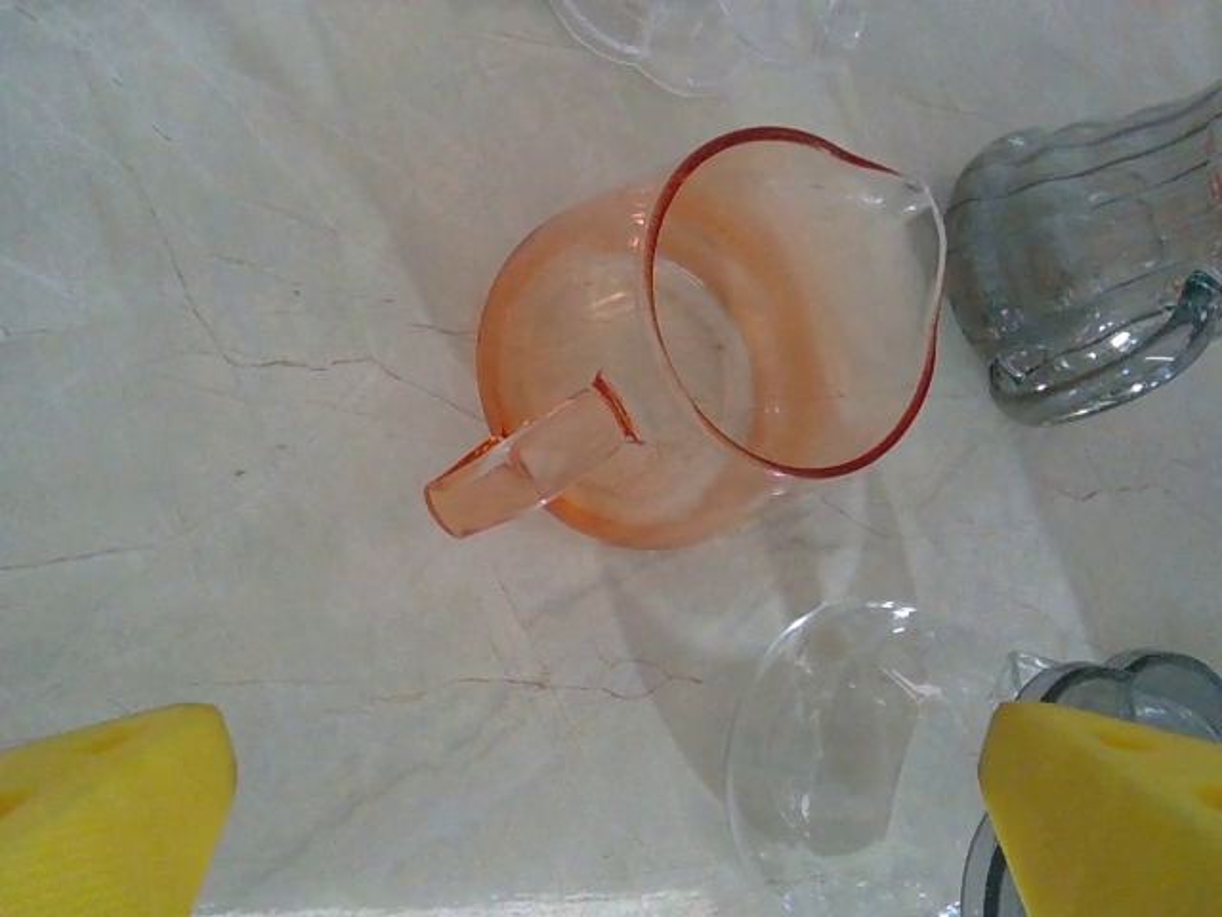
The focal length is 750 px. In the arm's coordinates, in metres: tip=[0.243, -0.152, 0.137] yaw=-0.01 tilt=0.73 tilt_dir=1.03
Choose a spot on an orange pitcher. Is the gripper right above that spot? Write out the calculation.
Orange pitcher: at (707, 335)
Going straight down, the gripper lands at: (418, 658)
Offset right in the image: about 0.090 m
Offset up in the image: about 0.100 m
Image right, in the arm's axes = (cos(yaw), sin(yaw)) = (cos(-0.01), sin(-0.01)) = (1.000, -0.010)
Image up, in the arm's axes = (-sin(yaw), cos(yaw)) = (0.010, 1.000)
Move = offset right * image right + offset up * image up = 0.090 * (1.000, -0.010) + 0.100 * (0.010, 1.000) = (0.091, 0.099) m
Target = tip + move = (0.243, -0.152) + (0.091, 0.099) = (0.334, -0.053) m
Distance to move = sqrt(0.091^2 + 0.099^2) = 0.134 m
Lined up (within 0.02 m)? 0.134 >= 0.02, so no
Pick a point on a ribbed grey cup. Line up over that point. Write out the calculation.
Ribbed grey cup: at (1089, 268)
Going straight down, the gripper lands at: (418, 658)
Offset right in the image: about 0.195 m
Offset up in the image: about 0.117 m
Image right, in the arm's axes = (cos(yaw), sin(yaw)) = (cos(-0.01), sin(-0.01)) = (1.000, -0.010)
Image up, in the arm's axes = (-sin(yaw), cos(yaw)) = (0.010, 1.000)
Move = offset right * image right + offset up * image up = 0.195 * (1.000, -0.010) + 0.117 * (0.010, 1.000) = (0.196, 0.115) m
Target = tip + move = (0.243, -0.152) + (0.196, 0.115) = (0.439, -0.037) m
Distance to move = sqrt(0.196^2 + 0.115^2) = 0.227 m
Lined up before moving (within 0.02 m)? 0.227 >= 0.02, so no
